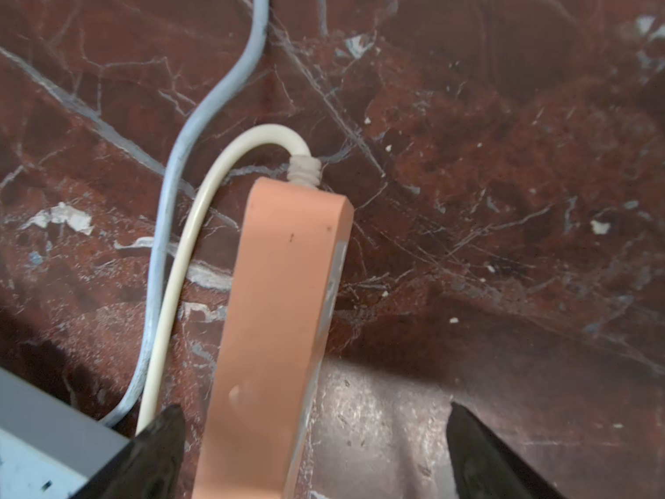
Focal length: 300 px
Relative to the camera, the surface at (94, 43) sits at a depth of 0.162 m.
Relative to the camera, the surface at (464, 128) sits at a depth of 0.132 m.
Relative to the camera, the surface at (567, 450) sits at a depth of 0.128 m.
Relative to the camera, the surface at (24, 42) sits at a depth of 0.171 m.
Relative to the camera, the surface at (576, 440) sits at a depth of 0.127 m.
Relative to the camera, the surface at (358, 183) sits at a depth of 0.139 m.
